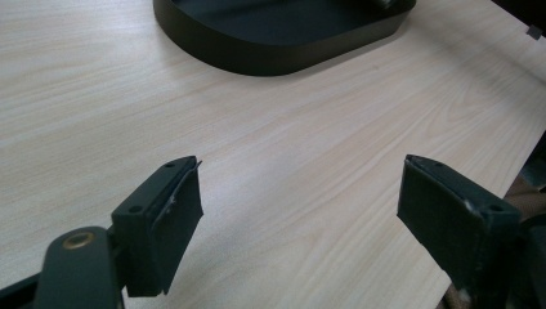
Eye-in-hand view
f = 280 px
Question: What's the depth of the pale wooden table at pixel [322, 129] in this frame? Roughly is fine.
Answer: 20 cm

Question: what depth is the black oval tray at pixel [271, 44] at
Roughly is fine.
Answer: 19 cm

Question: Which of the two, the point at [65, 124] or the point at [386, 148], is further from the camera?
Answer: The point at [386, 148]

